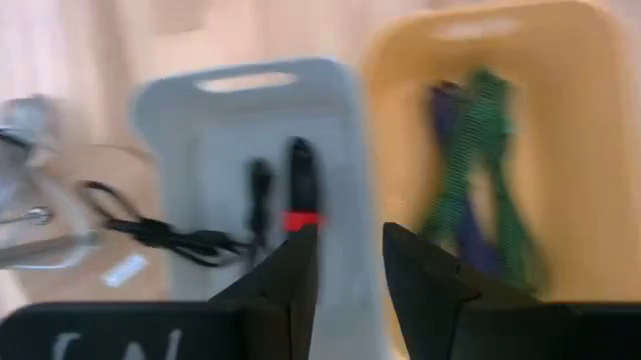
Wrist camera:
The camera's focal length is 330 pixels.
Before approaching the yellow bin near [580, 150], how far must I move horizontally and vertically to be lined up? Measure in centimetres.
Right by 14.8 cm; up by 0.7 cm.
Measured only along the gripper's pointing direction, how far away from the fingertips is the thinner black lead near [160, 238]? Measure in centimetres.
Approximately 7.9 cm.
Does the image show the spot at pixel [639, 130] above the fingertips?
Yes.
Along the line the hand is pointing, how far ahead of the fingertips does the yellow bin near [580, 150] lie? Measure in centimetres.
Approximately 9.7 cm.
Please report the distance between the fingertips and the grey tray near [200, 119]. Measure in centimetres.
Approximately 19.5 cm.
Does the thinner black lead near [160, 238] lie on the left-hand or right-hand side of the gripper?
Left.
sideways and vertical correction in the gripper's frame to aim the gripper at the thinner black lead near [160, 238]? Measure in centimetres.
Left by 11.1 cm; down by 4.5 cm.
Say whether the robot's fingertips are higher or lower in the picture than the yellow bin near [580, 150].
Lower.
